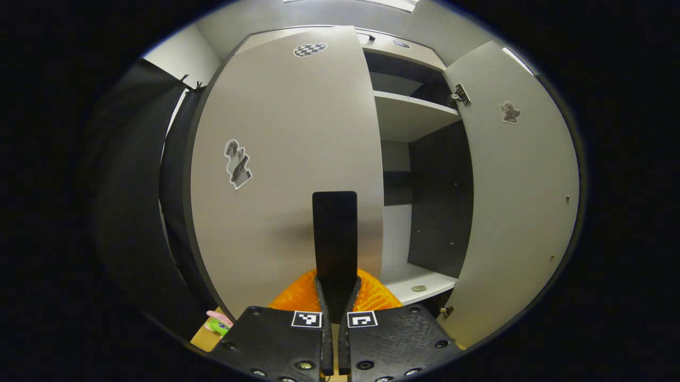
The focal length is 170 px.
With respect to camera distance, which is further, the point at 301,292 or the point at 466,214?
the point at 466,214

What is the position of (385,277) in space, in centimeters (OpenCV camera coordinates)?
(13.9, 27.6, 42.7)

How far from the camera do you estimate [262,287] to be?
186 millimetres

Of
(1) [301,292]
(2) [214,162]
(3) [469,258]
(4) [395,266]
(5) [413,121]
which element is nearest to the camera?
(1) [301,292]

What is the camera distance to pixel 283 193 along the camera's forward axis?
0.624ft

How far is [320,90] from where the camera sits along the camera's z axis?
195mm

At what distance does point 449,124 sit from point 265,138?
38.5 centimetres

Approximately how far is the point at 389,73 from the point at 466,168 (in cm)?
32.0

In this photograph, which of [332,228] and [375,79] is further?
[375,79]

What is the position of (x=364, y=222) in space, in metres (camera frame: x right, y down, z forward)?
(0.032, 0.040, 0.204)

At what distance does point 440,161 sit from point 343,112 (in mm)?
302

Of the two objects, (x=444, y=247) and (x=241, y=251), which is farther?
(x=444, y=247)

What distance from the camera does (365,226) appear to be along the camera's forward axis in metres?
0.204

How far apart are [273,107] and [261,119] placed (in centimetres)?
2.5

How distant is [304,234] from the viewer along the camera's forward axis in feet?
0.636

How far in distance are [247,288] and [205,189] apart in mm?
166

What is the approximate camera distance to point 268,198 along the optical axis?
18.7 cm

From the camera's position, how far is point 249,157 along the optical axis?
7.16 inches

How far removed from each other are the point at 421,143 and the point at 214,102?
51.1 centimetres

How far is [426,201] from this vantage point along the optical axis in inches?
17.41

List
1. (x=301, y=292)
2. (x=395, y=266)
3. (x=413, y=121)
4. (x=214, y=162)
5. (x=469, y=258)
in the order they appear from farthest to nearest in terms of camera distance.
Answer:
(x=395, y=266) → (x=413, y=121) → (x=469, y=258) → (x=214, y=162) → (x=301, y=292)

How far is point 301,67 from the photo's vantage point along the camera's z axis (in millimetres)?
190

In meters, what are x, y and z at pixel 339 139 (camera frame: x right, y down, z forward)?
(0.002, -0.075, 0.200)
